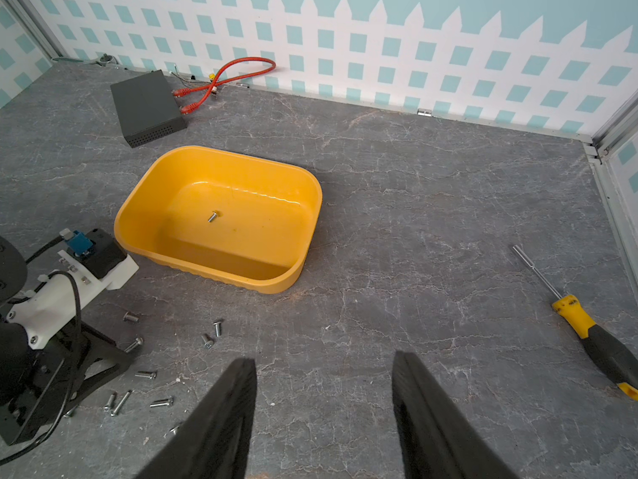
How far forward of the tool tip is the lone screw, along the tool axis? Tell me briefly.

31.7 centimetres ahead.

quick check: the screwdriver left or right of the tool tip
Answer in a sentence.

I'd say right.

Along the approach vector, what's the offset from the TCP to the screwdriver? Tell me briefly.

Close to 16.3 centimetres.

how far left or right do the fingers have to go to be in line with the lone screw
Tell me briefly.

About 17.0 centimetres left.

